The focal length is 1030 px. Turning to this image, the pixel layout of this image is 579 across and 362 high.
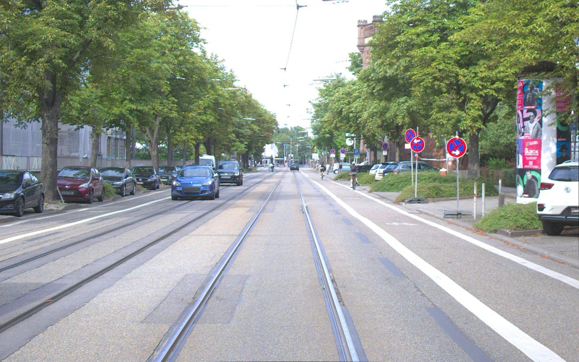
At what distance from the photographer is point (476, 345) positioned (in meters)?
8.73

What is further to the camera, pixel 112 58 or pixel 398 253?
pixel 112 58

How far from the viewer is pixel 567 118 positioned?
95.1ft

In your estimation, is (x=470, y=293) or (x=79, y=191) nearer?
(x=470, y=293)

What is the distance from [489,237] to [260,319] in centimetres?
1304

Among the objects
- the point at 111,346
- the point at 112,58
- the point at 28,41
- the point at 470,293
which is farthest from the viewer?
the point at 112,58

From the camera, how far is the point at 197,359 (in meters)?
7.96

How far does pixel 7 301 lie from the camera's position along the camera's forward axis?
11.2 meters

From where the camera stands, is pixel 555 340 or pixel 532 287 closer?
pixel 555 340

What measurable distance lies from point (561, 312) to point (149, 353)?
4.81 metres

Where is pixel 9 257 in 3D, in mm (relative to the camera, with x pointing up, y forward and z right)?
(-1282, 16686, -4490)

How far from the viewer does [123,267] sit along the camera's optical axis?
49.1 ft

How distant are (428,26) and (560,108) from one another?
49.7 ft

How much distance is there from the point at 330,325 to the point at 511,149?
53616 mm

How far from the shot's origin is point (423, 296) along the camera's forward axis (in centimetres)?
1209

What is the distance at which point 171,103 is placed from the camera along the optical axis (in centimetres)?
6456

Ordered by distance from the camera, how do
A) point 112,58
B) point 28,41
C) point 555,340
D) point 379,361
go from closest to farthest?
point 379,361
point 555,340
point 28,41
point 112,58

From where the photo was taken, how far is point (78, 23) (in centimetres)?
3473

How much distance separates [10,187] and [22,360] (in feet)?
80.1

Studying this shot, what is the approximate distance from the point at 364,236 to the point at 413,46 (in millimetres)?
23303

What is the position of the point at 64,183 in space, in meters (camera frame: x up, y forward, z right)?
(-0.23, 37.79, -8.14)

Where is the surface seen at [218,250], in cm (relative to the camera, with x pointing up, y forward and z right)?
(-125, 1770, -118)

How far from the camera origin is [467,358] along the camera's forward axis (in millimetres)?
8224
